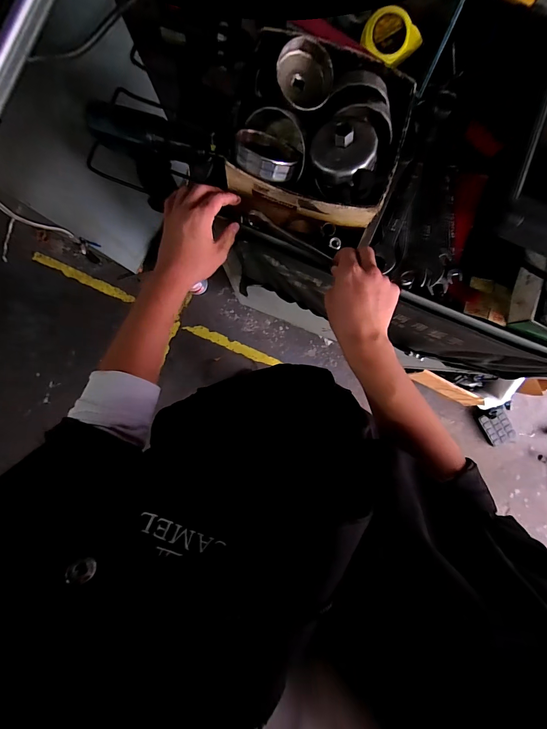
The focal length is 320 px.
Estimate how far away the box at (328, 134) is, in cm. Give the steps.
Opposite edges: (340, 45), (289, 230)
Physical span ≈ 23.9 cm
Span in the image = √((340 − 289)² + (230 − 45)²) = 192 px
Distance = focal length × physical span ÷ span in the image = 320 × 23.9 ÷ 192 = 39.8 cm
